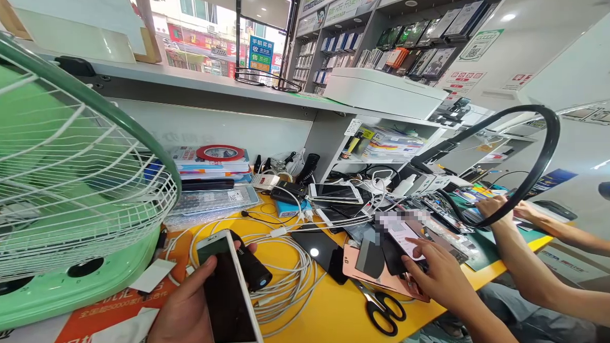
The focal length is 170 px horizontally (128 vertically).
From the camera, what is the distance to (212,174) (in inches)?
17.47

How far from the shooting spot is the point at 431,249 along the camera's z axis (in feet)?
1.06

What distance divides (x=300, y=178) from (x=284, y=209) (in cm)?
15.8

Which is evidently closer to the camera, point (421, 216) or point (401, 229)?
point (401, 229)

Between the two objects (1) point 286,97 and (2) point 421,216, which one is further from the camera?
(2) point 421,216

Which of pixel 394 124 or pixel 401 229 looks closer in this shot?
pixel 401 229

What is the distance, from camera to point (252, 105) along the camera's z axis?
1.417 feet

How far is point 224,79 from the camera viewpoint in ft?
1.06

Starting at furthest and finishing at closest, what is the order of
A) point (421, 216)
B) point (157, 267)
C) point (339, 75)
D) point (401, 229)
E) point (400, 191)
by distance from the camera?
point (400, 191), point (421, 216), point (401, 229), point (339, 75), point (157, 267)

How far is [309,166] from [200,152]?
299 millimetres

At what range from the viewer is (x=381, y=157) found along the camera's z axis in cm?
50.4

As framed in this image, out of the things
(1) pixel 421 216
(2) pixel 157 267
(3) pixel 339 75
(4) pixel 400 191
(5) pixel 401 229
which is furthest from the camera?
(4) pixel 400 191

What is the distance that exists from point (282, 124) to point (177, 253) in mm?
477

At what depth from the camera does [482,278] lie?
1.380 feet

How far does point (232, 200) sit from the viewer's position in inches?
15.62

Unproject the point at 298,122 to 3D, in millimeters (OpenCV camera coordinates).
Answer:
(-22, -207, 526)

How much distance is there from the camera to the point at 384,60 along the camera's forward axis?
168.8 cm

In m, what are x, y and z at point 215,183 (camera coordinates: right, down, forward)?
(-0.256, 0.044, 0.465)

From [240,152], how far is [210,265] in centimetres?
36.0

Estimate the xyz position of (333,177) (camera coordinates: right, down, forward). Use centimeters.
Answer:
(11.3, 2.9, 66.0)

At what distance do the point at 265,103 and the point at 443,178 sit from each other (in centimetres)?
73.5

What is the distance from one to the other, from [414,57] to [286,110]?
66.66 inches

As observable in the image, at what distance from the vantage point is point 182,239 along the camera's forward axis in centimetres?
32.7
